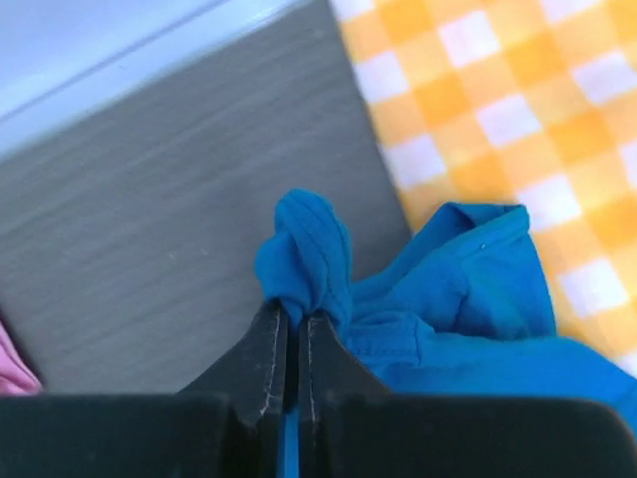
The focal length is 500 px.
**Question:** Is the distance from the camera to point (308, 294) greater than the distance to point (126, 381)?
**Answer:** No.

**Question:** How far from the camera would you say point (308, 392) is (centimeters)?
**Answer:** 8.0 cm.

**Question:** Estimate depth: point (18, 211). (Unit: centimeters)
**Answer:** 32.0 cm.

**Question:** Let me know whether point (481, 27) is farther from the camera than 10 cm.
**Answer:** Yes.

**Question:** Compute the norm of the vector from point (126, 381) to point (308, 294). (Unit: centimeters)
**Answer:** 21.8 cm.

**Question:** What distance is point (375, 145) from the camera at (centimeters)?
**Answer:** 28.5 cm.

